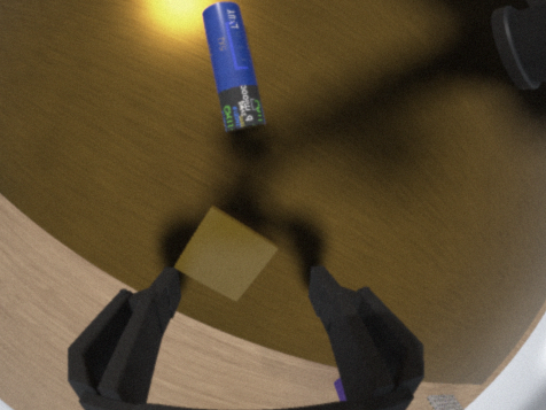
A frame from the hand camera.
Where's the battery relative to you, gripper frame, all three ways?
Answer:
Left 0.6 centimeters / up 12.6 centimeters / back 2.5 centimeters
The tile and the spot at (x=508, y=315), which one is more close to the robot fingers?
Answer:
The tile
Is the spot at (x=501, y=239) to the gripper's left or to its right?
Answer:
Right
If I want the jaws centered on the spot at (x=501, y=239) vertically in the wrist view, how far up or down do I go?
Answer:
Up 1.5 centimeters
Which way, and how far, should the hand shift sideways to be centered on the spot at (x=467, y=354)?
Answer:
Right 32.1 centimeters
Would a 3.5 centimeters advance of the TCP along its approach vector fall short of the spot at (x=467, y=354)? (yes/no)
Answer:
No
